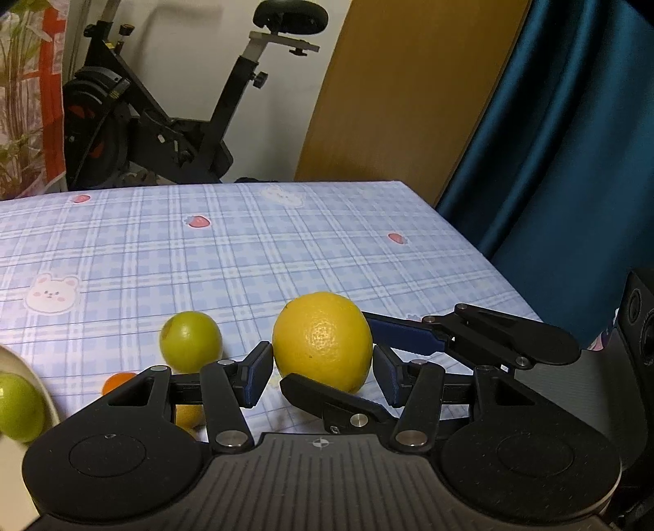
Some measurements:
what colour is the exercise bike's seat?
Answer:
black
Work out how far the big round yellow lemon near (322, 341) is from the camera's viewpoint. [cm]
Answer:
14
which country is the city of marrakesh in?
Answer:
morocco
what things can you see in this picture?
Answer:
there's a black gripper, several fruits, part of a plate, a table with a checked cloth, an exercise bike and a curtain.
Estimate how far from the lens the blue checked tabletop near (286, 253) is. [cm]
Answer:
33
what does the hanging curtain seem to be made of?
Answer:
some kind of fabric
